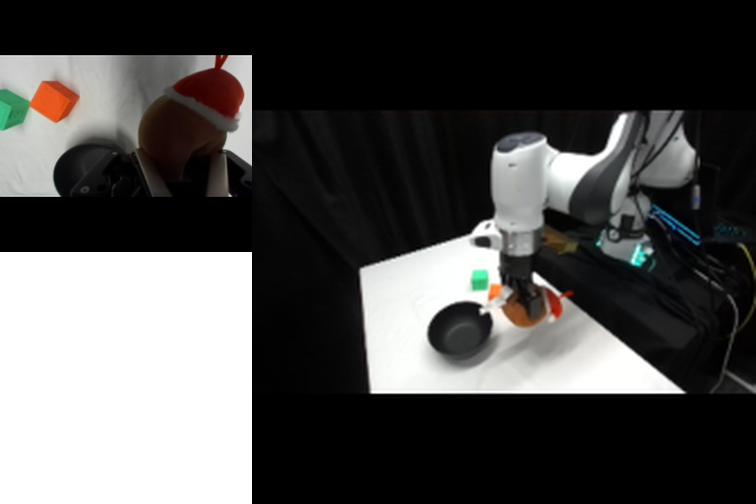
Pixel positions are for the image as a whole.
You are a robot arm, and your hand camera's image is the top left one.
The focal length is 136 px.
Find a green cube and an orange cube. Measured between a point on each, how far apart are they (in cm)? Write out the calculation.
Green cube: pixel (13, 109), depth ≈ 25.2 cm
Orange cube: pixel (54, 101), depth ≈ 24.0 cm
Difference across the image ≈ 8.5 cm
Depth difference = 25.2 - 24.0 = 1.2 cm
Distance = sqrt(difference across the image^2 + depth difference^2) = sqrt(8.5^2 + 1.2^2) = 8.6 cm
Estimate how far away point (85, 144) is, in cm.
25.1
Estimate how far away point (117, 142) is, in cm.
31.5
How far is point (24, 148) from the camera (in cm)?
32.5
